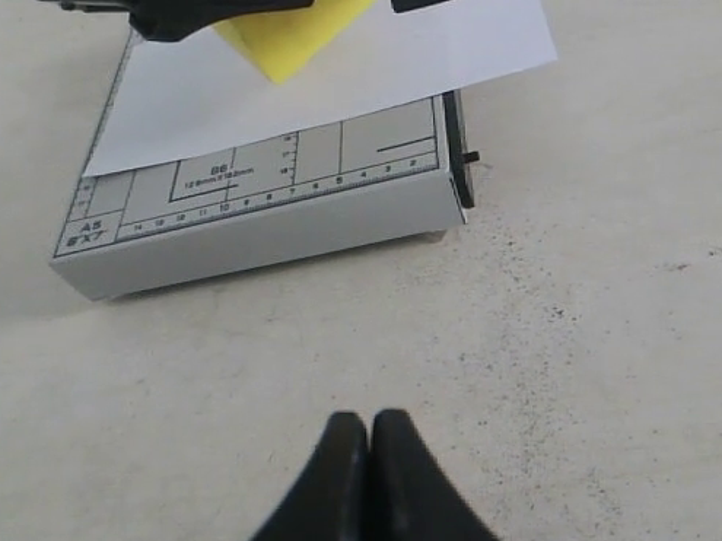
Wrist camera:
Find the distance between the spot at (298, 247) and the camera.
A. 17.0 in B. 8.3 in C. 11.8 in
-> C. 11.8 in
Find the distance between the spot at (212, 177) and the camera.
A. 12.2 in B. 51.7 in C. 5.9 in D. 25.1 in
-> A. 12.2 in
Find the distance between the spot at (633, 264) and the camera.
A. 4.7 in B. 10.2 in
-> B. 10.2 in
Find the distance between the spot at (200, 99) and the camera.
A. 13.8 in B. 27.1 in C. 19.3 in D. 9.8 in
-> A. 13.8 in
Find the distance between the spot at (251, 107) and the camera.
A. 22.2 in B. 13.1 in
-> B. 13.1 in
Find the distance between the spot at (134, 519) and the camera.
A. 38.2 in B. 10.4 in C. 20.0 in
-> B. 10.4 in
